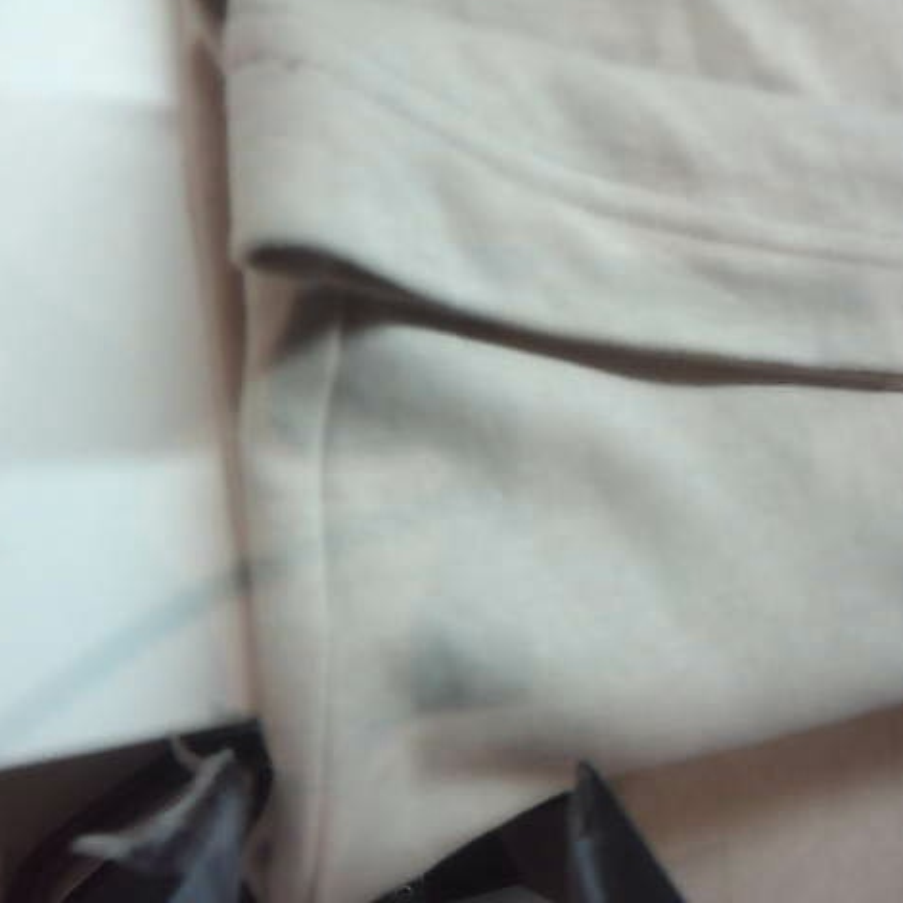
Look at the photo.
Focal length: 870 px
what move, relative to the hand itself, reaches the cloth at [666, 418]
=> 1.5 in to the right, 0.5 in up, 2.6 in forward
